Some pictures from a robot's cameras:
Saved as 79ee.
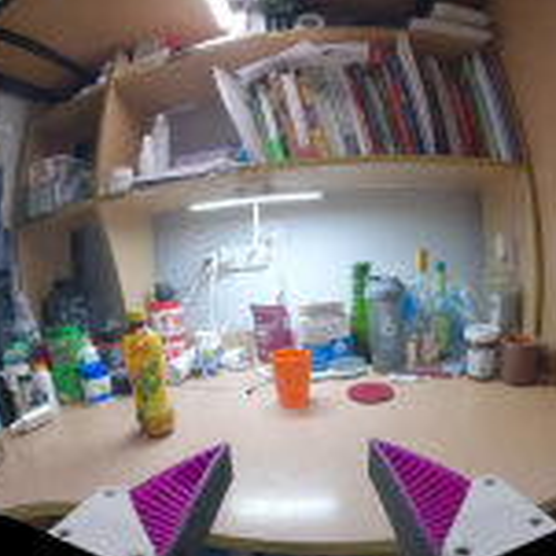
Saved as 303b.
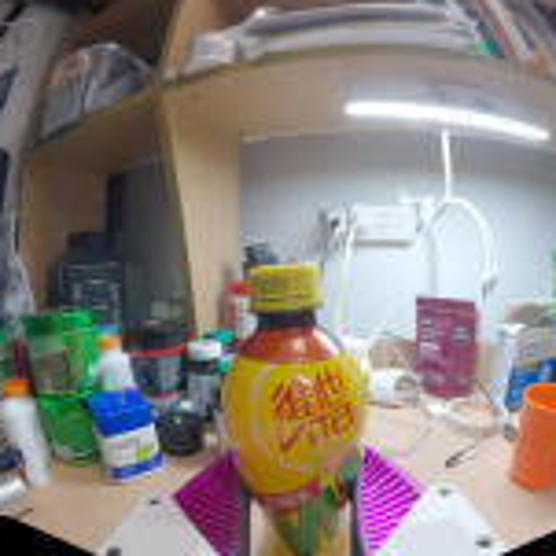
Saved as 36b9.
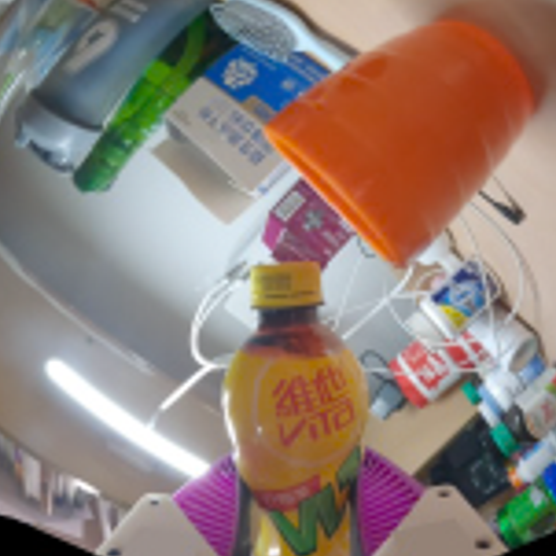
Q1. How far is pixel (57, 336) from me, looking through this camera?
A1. 38.2 centimetres.

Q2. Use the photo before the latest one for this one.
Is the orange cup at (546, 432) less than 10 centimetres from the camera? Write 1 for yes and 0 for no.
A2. 0

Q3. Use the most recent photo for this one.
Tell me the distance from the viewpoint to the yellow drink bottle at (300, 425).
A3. The camera is 9.1 centimetres from the yellow drink bottle at (300, 425).

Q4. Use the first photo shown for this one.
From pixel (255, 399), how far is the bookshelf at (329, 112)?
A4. They're about 63.2 centimetres apart.

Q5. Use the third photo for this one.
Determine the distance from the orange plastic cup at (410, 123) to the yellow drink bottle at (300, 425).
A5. Straight line: 9.5 centimetres.

